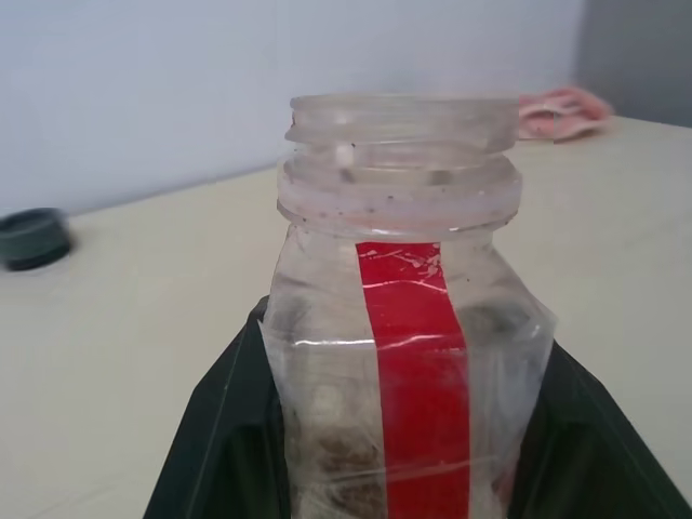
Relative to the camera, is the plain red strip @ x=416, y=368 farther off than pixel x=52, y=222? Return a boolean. False
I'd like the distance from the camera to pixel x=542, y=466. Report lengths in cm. Depth: 6.4 cm.
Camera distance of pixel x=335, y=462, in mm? That's 64 mm.
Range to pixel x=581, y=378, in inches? About 2.7 in from the camera.
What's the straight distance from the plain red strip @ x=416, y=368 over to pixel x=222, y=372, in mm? I get 31 mm.
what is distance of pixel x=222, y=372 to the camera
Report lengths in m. 0.068 m or so.
